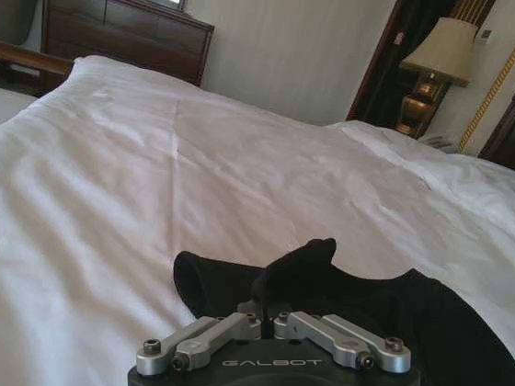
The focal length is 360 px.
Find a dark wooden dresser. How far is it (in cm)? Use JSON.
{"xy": [144, 34], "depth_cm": 258.8}
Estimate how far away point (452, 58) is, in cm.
214.0
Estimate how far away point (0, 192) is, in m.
0.394
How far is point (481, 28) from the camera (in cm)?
228.5
